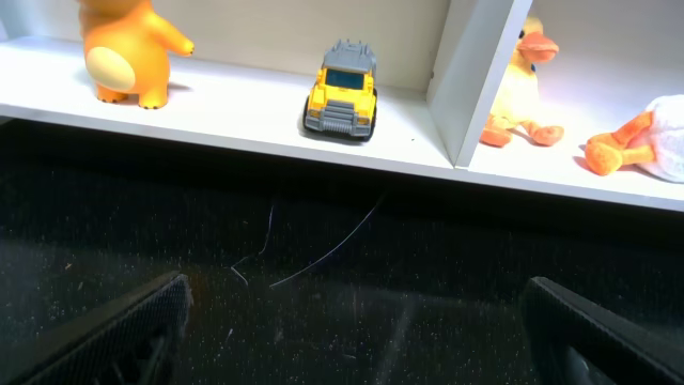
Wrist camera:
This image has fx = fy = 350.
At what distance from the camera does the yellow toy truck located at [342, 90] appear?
30.4 cm
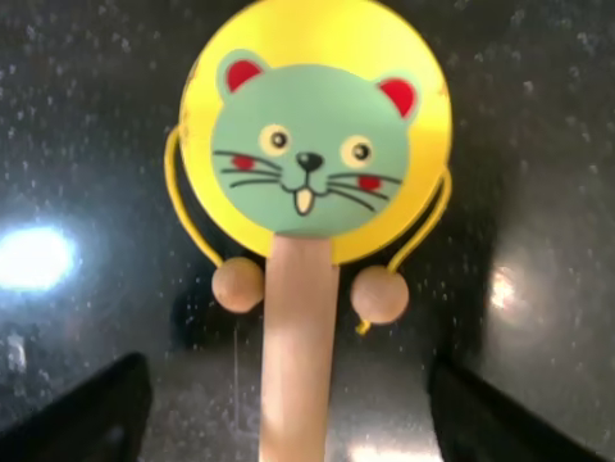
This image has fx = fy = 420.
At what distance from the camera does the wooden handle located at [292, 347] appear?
8.3 cm
